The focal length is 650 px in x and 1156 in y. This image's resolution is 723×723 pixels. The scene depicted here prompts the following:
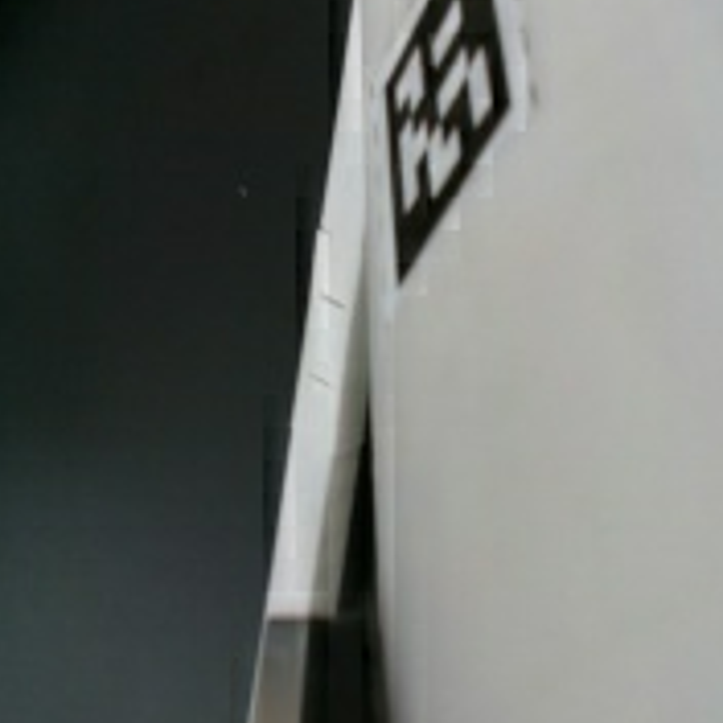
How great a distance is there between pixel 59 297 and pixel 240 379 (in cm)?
13.2

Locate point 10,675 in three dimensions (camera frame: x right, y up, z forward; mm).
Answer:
(-219, -110, 412)

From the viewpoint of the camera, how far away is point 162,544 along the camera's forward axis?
0.36 meters

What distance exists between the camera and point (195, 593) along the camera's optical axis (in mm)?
349

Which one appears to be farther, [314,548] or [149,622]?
[149,622]

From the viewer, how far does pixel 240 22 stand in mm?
329

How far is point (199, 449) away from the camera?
0.35m

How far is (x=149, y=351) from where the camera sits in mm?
359

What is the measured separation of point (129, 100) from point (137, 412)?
98 mm

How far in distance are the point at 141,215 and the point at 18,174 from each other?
0.10m

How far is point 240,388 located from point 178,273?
0.05 metres

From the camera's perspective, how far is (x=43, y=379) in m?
0.40

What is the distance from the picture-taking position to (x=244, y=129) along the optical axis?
0.33 m

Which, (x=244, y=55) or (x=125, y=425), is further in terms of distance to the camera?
(x=125, y=425)

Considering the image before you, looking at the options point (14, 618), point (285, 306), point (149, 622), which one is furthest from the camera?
point (14, 618)

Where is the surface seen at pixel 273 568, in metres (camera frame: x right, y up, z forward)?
(-0.040, -0.053, 0.297)

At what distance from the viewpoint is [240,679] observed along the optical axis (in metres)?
0.34

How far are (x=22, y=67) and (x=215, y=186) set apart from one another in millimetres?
154

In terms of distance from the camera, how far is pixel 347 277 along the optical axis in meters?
0.27

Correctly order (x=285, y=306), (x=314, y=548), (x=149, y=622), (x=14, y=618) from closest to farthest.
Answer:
(x=314, y=548), (x=285, y=306), (x=149, y=622), (x=14, y=618)

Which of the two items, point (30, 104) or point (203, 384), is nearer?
point (203, 384)

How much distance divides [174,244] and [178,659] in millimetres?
126

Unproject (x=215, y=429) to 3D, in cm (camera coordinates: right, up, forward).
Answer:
(-7.6, -2.0, 34.1)
